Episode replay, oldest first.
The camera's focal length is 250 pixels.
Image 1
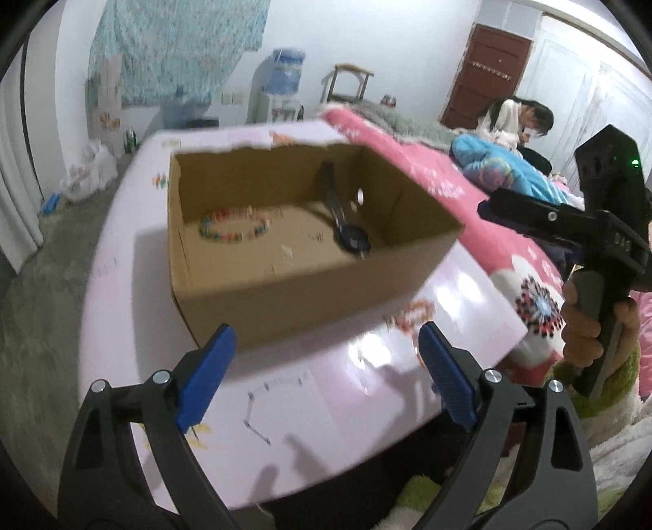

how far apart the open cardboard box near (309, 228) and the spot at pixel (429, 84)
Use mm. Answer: ~2910 mm
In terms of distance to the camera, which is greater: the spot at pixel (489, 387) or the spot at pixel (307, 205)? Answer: The spot at pixel (307, 205)
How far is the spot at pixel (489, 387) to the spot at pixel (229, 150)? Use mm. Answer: ~332 mm
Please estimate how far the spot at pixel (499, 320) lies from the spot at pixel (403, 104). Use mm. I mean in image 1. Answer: ~2724 mm
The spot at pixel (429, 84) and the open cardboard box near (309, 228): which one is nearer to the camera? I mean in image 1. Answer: The open cardboard box near (309, 228)
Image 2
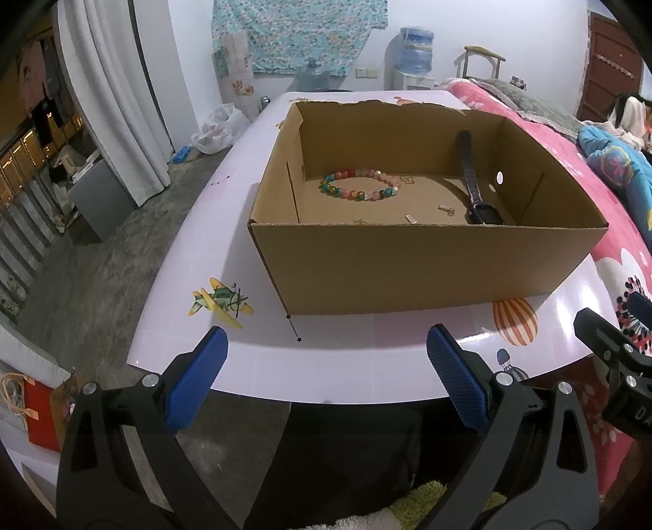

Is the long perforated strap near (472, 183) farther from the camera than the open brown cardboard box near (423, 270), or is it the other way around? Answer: The long perforated strap
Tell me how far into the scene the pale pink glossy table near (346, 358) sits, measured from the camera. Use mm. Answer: ~190 mm
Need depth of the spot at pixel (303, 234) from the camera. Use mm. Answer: ~132 mm
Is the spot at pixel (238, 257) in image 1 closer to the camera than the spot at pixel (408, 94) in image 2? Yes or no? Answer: Yes
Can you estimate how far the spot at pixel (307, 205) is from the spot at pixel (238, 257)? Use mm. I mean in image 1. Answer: ~158 mm
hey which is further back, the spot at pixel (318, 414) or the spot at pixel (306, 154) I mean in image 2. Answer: The spot at pixel (306, 154)
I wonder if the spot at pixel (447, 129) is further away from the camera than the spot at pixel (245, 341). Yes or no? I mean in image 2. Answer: Yes
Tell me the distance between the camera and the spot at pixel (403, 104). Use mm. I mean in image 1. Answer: ~2267 mm
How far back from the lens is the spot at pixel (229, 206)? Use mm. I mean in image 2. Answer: ~311 mm
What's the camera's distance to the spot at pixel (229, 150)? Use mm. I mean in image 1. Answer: ~277 mm
